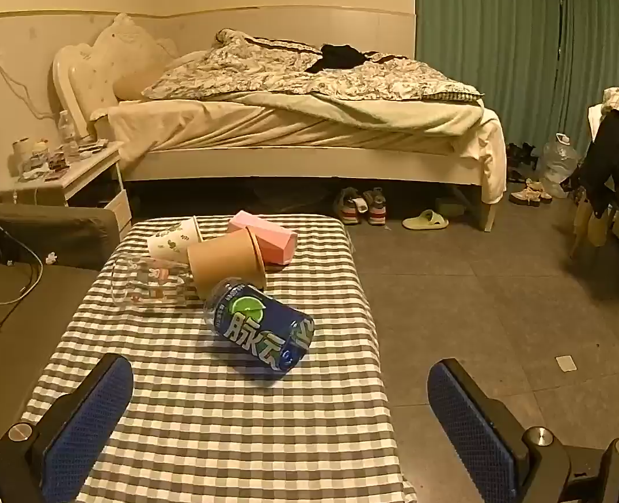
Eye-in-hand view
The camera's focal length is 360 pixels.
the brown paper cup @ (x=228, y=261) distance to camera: 43.1 cm.
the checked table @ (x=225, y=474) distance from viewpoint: 26.3 cm.
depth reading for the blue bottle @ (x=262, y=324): 34.5 cm.
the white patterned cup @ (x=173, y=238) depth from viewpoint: 48.8 cm.
